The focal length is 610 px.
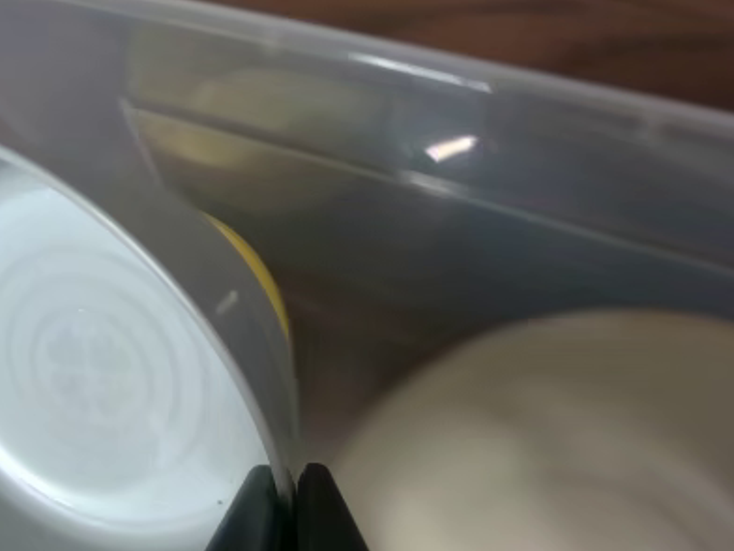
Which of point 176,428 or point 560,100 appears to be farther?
point 560,100

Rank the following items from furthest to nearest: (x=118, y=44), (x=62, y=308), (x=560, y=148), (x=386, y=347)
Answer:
(x=118, y=44) > (x=560, y=148) > (x=386, y=347) > (x=62, y=308)

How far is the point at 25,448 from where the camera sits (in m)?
0.126

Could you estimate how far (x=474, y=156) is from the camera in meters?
0.274

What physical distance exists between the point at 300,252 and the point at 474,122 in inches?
3.78

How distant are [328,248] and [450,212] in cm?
5.3

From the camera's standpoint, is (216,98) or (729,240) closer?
(729,240)

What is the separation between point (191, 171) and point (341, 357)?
0.113 metres

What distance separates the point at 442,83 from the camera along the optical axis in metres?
0.286

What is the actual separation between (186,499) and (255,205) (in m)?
0.165

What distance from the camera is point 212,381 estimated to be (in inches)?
4.73

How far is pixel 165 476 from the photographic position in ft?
0.414

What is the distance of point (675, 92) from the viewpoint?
0.926 feet

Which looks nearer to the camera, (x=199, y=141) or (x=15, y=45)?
(x=199, y=141)

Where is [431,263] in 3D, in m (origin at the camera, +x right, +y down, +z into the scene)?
(0.026, -0.005, 0.257)

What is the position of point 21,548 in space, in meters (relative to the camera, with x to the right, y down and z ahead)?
(-0.077, 0.061, 0.124)

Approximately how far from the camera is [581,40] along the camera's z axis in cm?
29.3

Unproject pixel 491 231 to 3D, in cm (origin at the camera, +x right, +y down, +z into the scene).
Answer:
(5.0, -1.8, 26.1)

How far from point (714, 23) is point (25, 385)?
12.31 inches

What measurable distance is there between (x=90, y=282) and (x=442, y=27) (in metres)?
0.236

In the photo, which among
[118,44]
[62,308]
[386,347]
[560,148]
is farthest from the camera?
[118,44]

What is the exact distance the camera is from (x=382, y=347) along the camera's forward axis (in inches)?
9.74

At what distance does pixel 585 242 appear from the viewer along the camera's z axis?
0.850 ft
